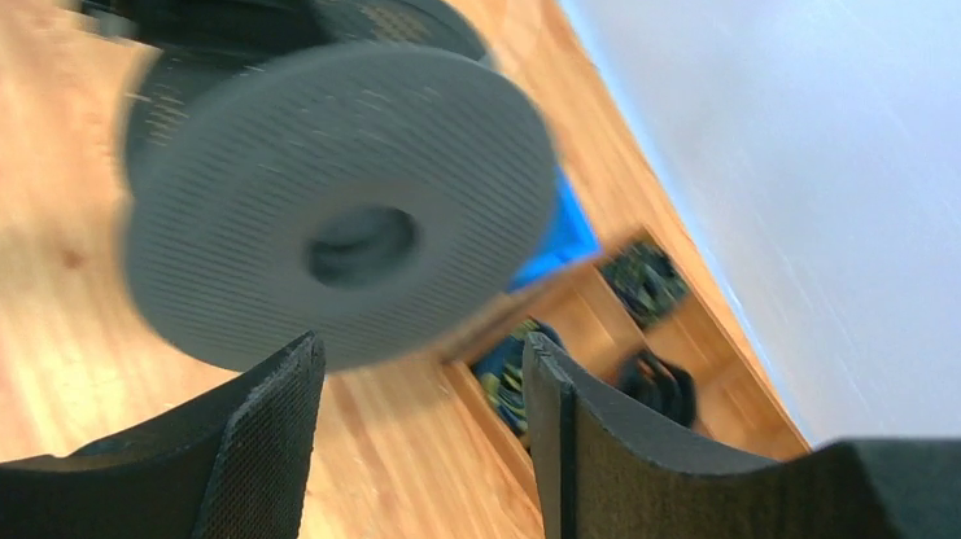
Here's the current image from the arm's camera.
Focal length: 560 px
Which side of the fingers is the blue bin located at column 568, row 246 on, and how far over in inches?

4.3 right

How far forward of the tool tip is the blue bin, along the tool axis in inches? Number only.

9.9

